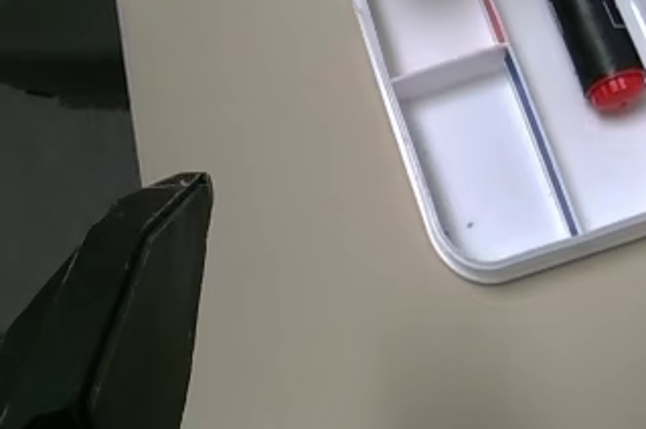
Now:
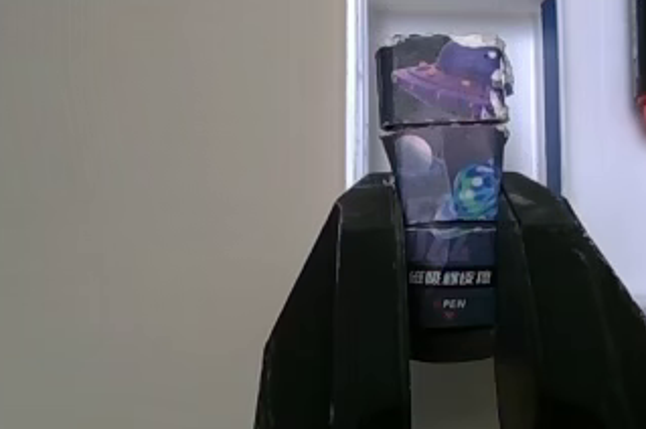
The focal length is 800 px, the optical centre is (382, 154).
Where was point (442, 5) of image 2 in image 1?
[443, 81]
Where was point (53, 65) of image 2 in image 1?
[217, 201]
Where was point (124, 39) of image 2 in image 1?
[255, 170]
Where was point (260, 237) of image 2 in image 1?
[378, 263]
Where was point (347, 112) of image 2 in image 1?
[406, 167]
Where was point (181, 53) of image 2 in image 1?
[292, 167]
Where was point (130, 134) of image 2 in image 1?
[277, 226]
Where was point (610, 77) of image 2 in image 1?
[565, 89]
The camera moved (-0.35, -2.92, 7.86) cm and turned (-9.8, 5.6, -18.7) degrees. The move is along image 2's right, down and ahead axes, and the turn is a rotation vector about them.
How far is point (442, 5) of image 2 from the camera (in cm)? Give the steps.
Match in image 1: (443, 81)
Lens distortion: small
Corrected for the turn = (443, 81) rotated by (9.8, -5.6, 18.7) degrees = (410, -46)
Disparity in y = -46 - 5 = -51 px
Pixels from centre = -46 - 154 = -200 px
Depth = (focal length · move down - pixels from centre · move ahead) / disparity = (800 · (-2.92) - (-200) · 7.86) / (-51) = (-2336 - (-1572)) / (-51) = -764 / (-51) = 15.0 cm
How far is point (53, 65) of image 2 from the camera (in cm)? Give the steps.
Match in image 1: (217, 201)
Lens distortion: small
Corrected for the turn = (217, 201) rotated by (9.8, -5.6, 18.7) degrees = (149, -5)
Disparity in x = 149 - 53 = 96 px
Pixels from centre = 149 - 382 = -233 px
Depth = (focal length · move right - pixels from centre · move ahead) / disparity = (800 · (-0.35) - (-233) · 7.86) / 96 = (-280 - (-1831.38)) / 96 = 1551.38 / 96 = 16.2 cm
